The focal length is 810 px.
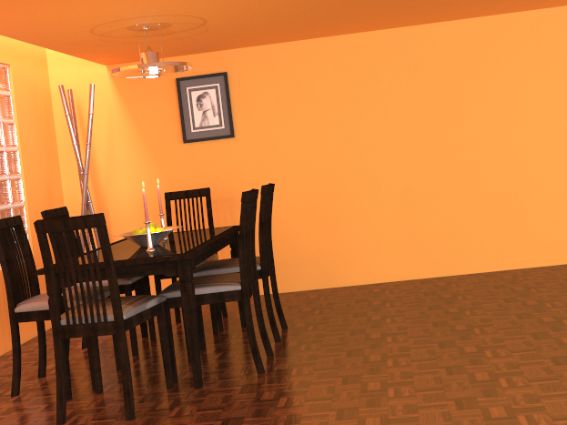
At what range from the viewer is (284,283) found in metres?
5.62

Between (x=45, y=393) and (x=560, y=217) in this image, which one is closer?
(x=45, y=393)

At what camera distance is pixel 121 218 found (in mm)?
5728

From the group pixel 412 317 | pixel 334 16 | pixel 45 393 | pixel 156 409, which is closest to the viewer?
pixel 156 409

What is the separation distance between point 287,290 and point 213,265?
1474 millimetres

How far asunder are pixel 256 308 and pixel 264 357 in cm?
24

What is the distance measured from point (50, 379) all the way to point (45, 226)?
1135 mm

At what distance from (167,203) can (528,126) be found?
2.44 metres

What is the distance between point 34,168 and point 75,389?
2.07 meters

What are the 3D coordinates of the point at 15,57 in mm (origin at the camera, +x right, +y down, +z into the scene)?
(-1727, -997, 5196)

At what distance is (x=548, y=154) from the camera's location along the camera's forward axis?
17.5 ft

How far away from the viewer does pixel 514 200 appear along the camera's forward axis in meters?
5.39

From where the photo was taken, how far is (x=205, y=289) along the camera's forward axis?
11.8 ft

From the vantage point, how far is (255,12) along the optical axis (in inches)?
167

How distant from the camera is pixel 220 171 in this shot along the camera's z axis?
5.62m

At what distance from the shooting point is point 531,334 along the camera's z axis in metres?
3.68

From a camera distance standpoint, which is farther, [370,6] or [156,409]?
[370,6]

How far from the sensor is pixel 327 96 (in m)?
5.48

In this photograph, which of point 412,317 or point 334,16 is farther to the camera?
point 334,16

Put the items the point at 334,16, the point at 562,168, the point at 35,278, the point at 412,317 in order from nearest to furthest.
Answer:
1. the point at 35,278
2. the point at 412,317
3. the point at 334,16
4. the point at 562,168

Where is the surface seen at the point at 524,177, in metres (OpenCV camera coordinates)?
(1.62, -0.24, 5.37)

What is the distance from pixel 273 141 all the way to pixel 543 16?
2000 mm

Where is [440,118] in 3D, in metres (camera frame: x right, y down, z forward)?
(1.07, -0.63, 5.40)
